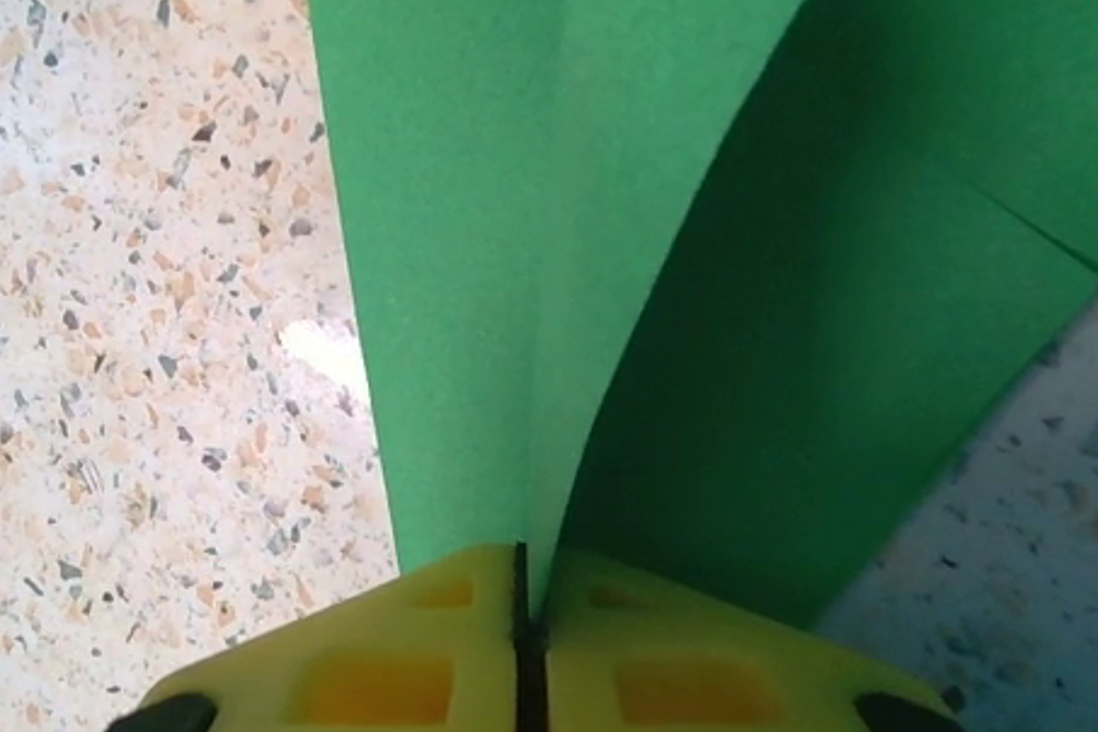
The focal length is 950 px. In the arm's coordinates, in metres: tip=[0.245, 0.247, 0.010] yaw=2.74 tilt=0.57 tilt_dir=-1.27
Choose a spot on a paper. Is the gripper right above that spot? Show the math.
Paper: pixel (466, 136)
Spot straight below the gripper: (537, 588)
Error right in the picture: about -0.007 m
Error up in the picture: about 0.045 m
Picture right, in the arm's axes = (cos(yaw), sin(yaw)) = (cos(2.74), sin(2.74)) = (-0.920, 0.391)
Picture up, in the arm's axes = (-sin(yaw), cos(yaw)) = (-0.391, -0.920)
Move = error right * picture right + error up * picture up = -0.007 * (-0.920, 0.391) + 0.045 * (-0.391, -0.920) = (-0.011, -0.044) m
New position = tip + move = (0.245, 0.247) + (-0.011, -0.044) = (0.234, 0.203) m
Distance to move = sqrt((-0.011)^2 + (-0.044)^2) = 0.045 m
Lined up (within 0.02 m)? 0.045 >= 0.02, so no
